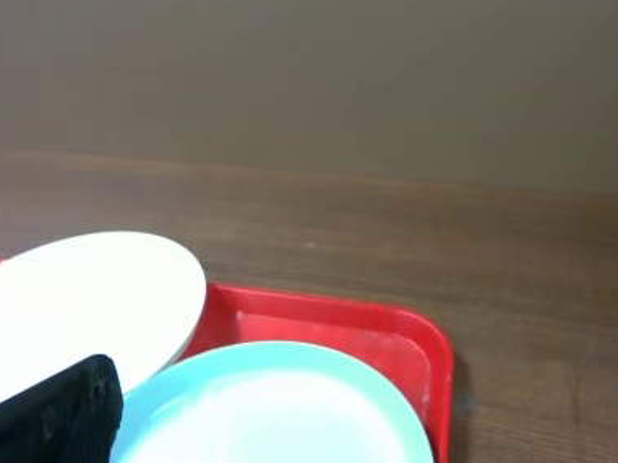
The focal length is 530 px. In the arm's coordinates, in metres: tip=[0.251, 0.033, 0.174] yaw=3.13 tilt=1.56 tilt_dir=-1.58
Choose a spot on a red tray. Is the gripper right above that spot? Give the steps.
Red tray: pixel (380, 333)
Spot straight below the gripper: below the picture
Offset right in the picture ≈ 0.004 m
Offset up in the picture ≈ 0.229 m
Picture right, in the arm's axes = (cos(yaw), sin(yaw)) = (cos(3.13), sin(3.13)) = (-1.000, 0.012)
Picture up, in the arm's axes = (-sin(yaw), cos(yaw)) = (-0.012, -1.000)
Move = offset right × picture right + offset up × picture up = 0.004 × (-1.000, 0.012) + 0.229 × (-0.012, -1.000) = (-0.007, -0.229) m
Target = tip + move = (0.251, 0.033) + (-0.007, -0.229) = (0.244, -0.196) m
Distance to move = √((-0.007)² + (-0.229)²) = 0.229 m
Lined up (within 0.02 m)? 0.229 ≥ 0.02, so no
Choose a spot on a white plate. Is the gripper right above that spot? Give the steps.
White plate: pixel (94, 294)
Spot straight below the gripper: below the picture
Offset right in the picture ≈ -0.217 m
Offset up in the picture ≈ 0.261 m
Picture right, in the arm's axes = (cos(yaw), sin(yaw)) = (cos(3.13), sin(3.13)) = (-1.000, 0.012)
Picture up, in the arm's axes = (-sin(yaw), cos(yaw)) = (-0.012, -1.000)
Move = offset right × picture right + offset up × picture up = -0.217 × (-1.000, 0.012) + 0.261 × (-0.012, -1.000) = (0.214, -0.264) m
Target = tip + move = (0.251, 0.033) + (0.214, -0.264) = (0.465, -0.231) m
Distance to move = √(0.214² + (-0.264)²) = 0.340 m
Lined up (within 0.02 m)? 0.340 ≥ 0.02, so no
